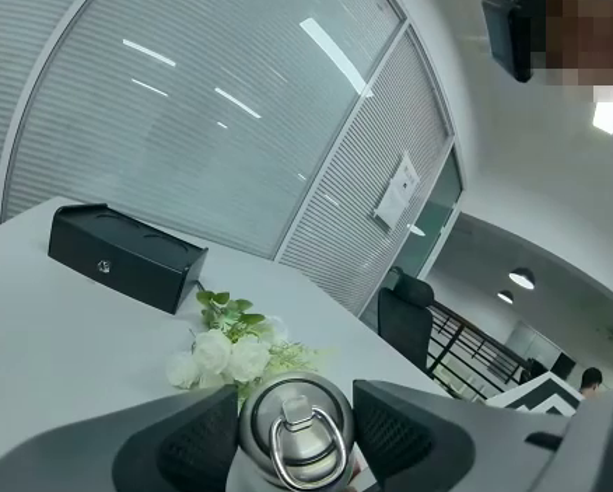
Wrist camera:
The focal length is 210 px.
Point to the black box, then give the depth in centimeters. x=125, y=255, 25 cm
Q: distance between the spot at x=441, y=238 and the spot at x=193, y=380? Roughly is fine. 288 cm.
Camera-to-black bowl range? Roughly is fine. No black bowl visible.
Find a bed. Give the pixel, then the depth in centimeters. Bed not visible.
